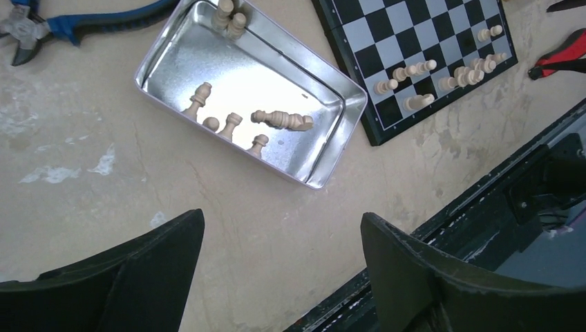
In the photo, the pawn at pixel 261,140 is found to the left of the gripper.
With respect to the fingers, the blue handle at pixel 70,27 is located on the left.
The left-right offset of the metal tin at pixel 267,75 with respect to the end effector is 2.4 cm left.
